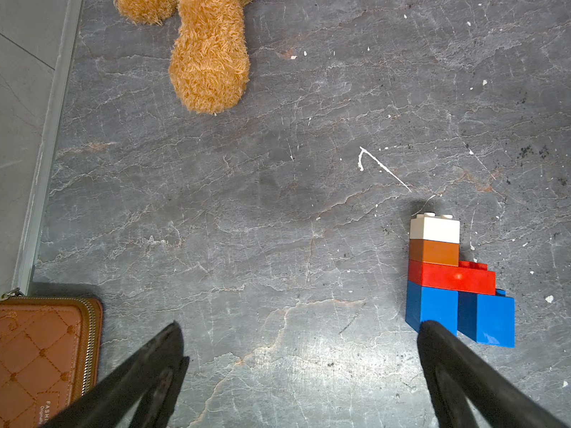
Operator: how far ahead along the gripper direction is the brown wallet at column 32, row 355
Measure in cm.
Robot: 7.3 cm
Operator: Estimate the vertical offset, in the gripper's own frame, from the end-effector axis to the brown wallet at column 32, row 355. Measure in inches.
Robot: Down: 4.9 in
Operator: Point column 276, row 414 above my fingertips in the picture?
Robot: No
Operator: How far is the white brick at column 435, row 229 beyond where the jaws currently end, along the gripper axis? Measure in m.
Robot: 0.121 m
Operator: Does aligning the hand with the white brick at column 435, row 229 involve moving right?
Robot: Yes
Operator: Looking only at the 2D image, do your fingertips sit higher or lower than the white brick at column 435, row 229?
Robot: Lower
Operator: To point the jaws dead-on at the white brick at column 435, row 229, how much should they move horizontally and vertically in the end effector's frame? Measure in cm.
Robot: Right: 11.9 cm / down: 2.8 cm
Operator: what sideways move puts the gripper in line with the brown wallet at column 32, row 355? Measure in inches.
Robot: Left: 9.6 in
